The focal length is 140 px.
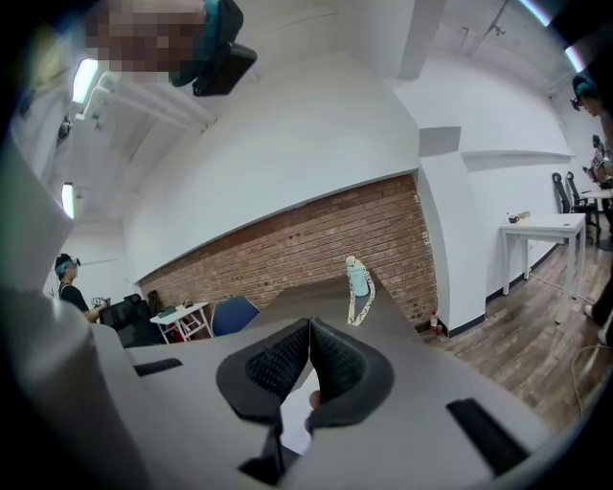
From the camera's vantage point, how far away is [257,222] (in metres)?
1.46

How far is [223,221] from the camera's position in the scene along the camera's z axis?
4.549 feet

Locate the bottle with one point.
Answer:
(357, 278)

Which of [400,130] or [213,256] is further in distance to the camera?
[213,256]

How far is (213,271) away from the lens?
169.3cm

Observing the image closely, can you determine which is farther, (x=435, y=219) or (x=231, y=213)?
(x=231, y=213)

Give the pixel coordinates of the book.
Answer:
[289, 421]

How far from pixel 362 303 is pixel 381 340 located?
11.96 inches

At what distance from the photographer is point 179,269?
1.91 metres

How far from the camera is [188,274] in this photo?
1.85 metres

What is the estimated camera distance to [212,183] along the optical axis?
1390mm

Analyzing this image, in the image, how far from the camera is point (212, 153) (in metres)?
1.36

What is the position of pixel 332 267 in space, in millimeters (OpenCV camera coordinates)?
(235, 189, 1320)

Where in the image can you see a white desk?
(537, 231)

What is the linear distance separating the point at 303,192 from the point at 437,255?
128.5 centimetres

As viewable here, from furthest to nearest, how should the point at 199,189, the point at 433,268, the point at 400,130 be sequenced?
the point at 199,189, the point at 433,268, the point at 400,130

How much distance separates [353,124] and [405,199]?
0.79m

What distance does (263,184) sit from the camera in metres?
1.24

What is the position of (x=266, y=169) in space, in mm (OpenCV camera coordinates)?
(-373, -711, 1219)

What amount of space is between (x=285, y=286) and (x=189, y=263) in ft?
5.23
